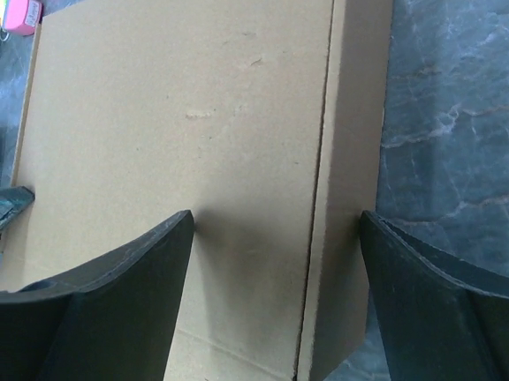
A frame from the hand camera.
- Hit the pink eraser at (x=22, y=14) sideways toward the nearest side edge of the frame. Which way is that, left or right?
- Left
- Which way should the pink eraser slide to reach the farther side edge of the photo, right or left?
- Right
